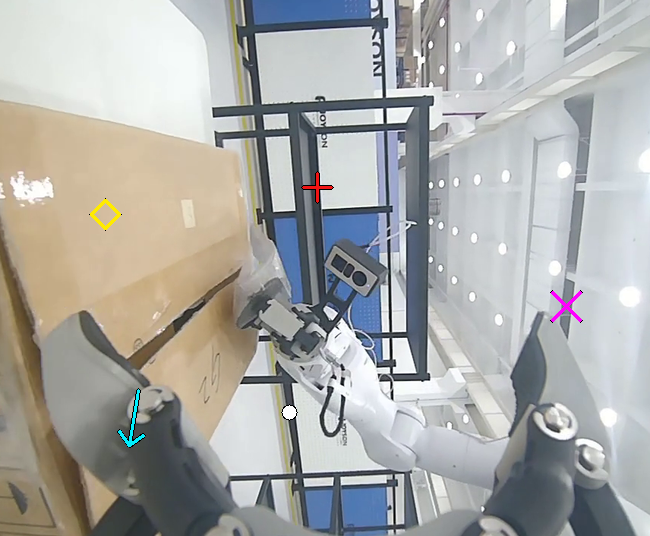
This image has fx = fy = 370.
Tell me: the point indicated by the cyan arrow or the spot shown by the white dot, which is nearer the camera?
the point indicated by the cyan arrow

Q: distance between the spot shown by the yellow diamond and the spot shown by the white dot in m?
3.5 m

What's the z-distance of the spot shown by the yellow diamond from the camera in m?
0.2 m

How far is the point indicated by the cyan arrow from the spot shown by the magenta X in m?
5.8 m

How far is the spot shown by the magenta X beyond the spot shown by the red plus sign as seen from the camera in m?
3.4 m

